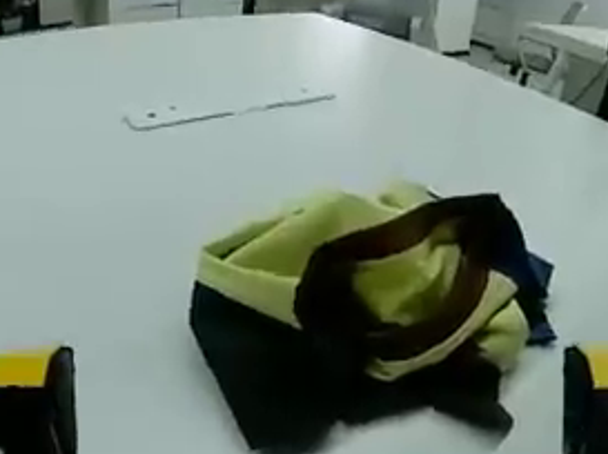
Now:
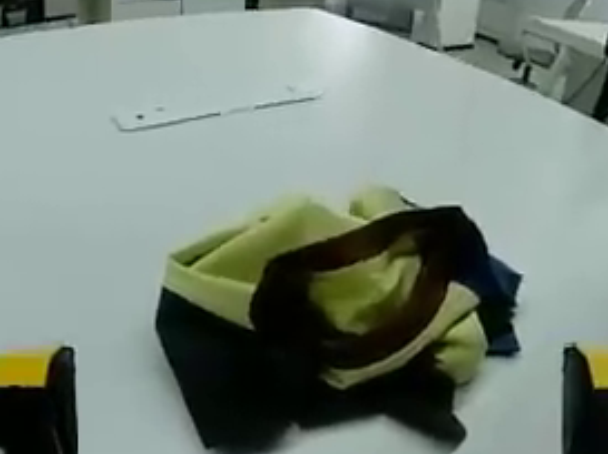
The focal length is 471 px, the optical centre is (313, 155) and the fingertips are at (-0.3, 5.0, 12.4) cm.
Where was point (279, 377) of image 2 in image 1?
[325, 371]
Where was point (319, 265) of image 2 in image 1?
[363, 255]
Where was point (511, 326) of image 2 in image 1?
[544, 315]
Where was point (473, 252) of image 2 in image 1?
[510, 240]
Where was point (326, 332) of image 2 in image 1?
[370, 324]
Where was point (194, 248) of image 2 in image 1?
[229, 240]
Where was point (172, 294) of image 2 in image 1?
[206, 289]
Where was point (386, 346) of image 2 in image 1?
[431, 336]
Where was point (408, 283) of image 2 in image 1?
[450, 273]
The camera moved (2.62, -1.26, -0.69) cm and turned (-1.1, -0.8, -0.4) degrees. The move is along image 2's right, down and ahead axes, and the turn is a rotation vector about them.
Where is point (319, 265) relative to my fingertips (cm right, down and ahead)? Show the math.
In image 1: (363, 255)
Lens distortion: small
With the camera's turn undone = (363, 255) rotated by (1.1, 0.8, 0.4) degrees = (369, 246)
Parallax in x = 369 - 319 = 50 px
Pixels from centre = 369 - 313 = 56 px
Depth = (focal length * move right - pixels from centre * move ahead) / parallax = (471 * 2.62 - 56 * (-0.69)) / 50 = (1234.02 - (-38.64)) / 50 = 1272.66 / 50 = 25.5 cm
Right of the camera ≈ 0.3 cm
Down from the camera ≈ 6.1 cm
Offset = (right, down, depth) - fingertips = (0.3, 6.1, 25.5) - (-0.3, 5.0, 12.4) = (0.6, 1.1, 13.1) cm
If I closed now, would that point be between the fingertips? no
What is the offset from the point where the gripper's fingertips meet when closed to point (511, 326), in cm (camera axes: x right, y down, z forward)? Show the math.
In image 1: (544, 315)
Lens distortion: too large to triangulate
Estimated depth ≈ 30.1 cm
Right of the camera ≈ 14.2 cm
Down from the camera ≈ 12.3 cm
Offset = (right, down, depth) - fingertips = (14.2, 12.3, 30.1) - (-0.3, 5.0, 12.4) = (14.5, 7.3, 17.7) cm
If I closed now, would that point be between the fingertips? no
